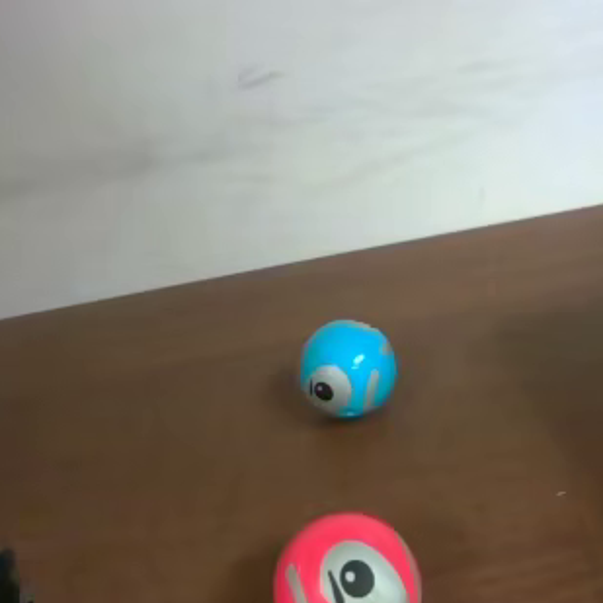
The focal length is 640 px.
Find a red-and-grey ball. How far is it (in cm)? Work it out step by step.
Position in the image: (346, 586)
Edges: (274, 591), (420, 591)
Span in pixels = 420 - 274 = 146 px
True span ≈ 5.6 cm
Distance = focal length · true span / span in pixels = 640 · 5.6 / 146 = 24.5 cm
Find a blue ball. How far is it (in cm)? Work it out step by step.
Position in the image: (346, 354)
Edges: (301, 360), (395, 378)
Span in pixels = √((395 - 301)² + (378 - 360)²) = 96 px
True span ≈ 5.8 cm
Distance = focal length · true span / span in pixels = 640 · 5.8 / 96 = 38.7 cm
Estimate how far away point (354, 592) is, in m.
0.226
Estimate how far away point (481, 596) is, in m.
0.274
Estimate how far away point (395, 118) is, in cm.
56.5
